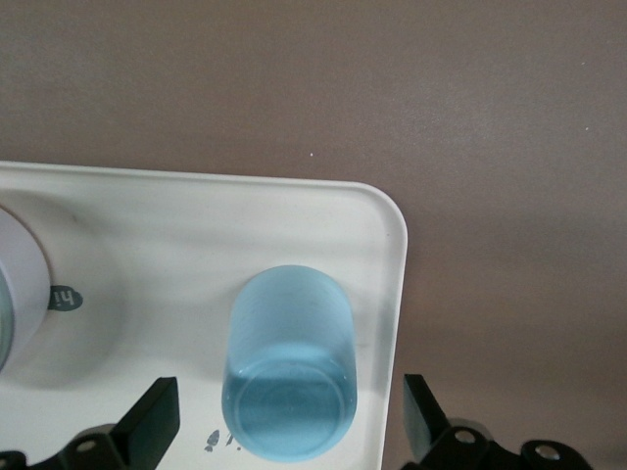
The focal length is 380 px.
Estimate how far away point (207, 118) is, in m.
0.207
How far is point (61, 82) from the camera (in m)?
0.198
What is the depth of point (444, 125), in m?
0.217
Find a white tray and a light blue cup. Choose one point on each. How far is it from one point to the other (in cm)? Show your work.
White tray: at (158, 249), depth ≈ 21.9 cm
Light blue cup: at (290, 381), depth ≈ 14.3 cm
Difference in the image plane ≈ 9.5 cm
Depth difference = 21.9 - 14.3 = 7.6 cm
Straight-line distance = sqrt(difference in the image plane^2 + depth difference^2) = sqrt(9.5^2 + 7.6^2) = 12.2 cm
